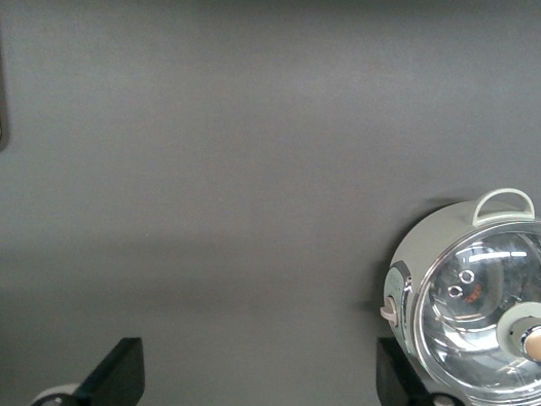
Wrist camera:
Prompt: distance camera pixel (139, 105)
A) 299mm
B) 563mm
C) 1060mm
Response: B

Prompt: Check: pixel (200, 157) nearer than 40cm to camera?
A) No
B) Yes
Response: A

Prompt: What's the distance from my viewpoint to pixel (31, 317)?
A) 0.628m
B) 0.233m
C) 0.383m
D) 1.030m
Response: A

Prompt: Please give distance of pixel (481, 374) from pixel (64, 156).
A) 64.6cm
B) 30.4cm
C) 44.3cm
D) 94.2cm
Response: A

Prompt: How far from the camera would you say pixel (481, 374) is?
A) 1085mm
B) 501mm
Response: B

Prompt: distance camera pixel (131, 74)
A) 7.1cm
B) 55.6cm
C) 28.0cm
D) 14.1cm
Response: B

